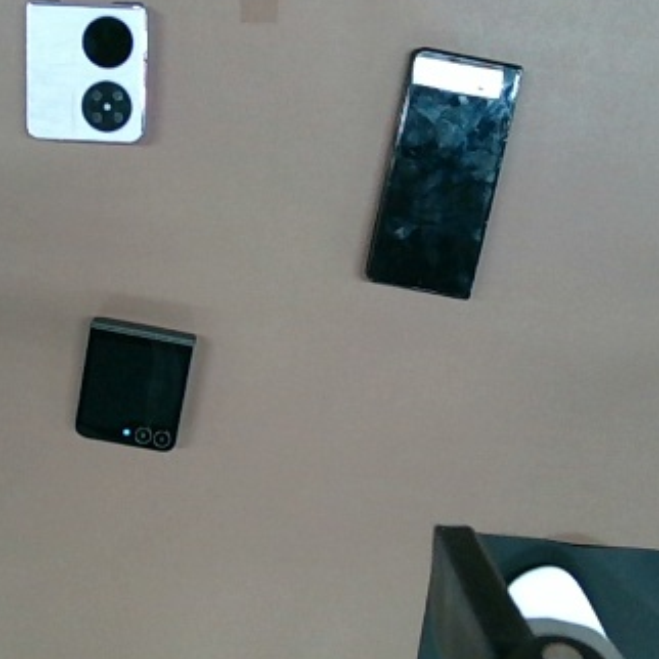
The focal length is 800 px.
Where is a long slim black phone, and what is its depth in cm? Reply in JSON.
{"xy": [445, 174], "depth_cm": 52.4}
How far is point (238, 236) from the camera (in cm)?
53.5
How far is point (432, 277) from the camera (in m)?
0.537
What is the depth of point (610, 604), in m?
0.587
